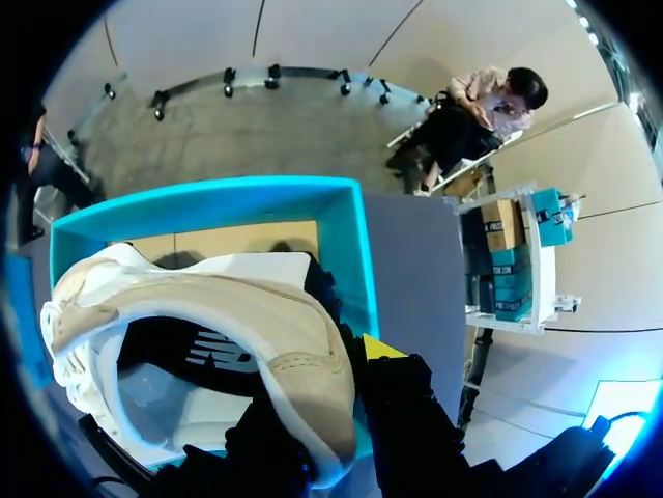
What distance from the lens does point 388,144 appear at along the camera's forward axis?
4.394ft

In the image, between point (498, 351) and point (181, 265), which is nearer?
point (181, 265)

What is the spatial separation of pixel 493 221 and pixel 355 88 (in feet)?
4.446

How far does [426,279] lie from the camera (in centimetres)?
39.5

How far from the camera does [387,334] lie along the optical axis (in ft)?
1.161

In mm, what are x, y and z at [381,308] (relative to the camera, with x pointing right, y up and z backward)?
(59, -89, -353)

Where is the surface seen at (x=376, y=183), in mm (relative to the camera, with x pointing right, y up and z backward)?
(183, 437, -1269)

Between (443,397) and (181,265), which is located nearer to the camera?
(181,265)

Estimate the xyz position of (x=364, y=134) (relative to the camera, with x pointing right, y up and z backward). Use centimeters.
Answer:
(11.7, 79.7, -128.4)

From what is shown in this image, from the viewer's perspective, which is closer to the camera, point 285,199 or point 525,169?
point 285,199

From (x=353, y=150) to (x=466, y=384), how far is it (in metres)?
1.792

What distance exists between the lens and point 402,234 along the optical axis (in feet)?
1.254

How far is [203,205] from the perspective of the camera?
17.6 centimetres

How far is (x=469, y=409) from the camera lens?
1.379 metres

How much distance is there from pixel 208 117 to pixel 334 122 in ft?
2.617

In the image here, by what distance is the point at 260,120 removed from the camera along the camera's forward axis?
3.394 feet

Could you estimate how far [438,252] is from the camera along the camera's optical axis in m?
0.413

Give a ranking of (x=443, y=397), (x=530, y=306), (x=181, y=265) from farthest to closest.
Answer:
(x=530, y=306) → (x=443, y=397) → (x=181, y=265)

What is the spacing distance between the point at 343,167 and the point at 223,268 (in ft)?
3.959

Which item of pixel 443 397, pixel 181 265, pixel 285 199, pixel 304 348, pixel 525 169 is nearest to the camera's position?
pixel 304 348

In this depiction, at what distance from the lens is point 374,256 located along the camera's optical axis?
14.05 inches

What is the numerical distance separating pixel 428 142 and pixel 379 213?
99.0 centimetres

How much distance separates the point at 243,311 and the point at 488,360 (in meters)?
2.074
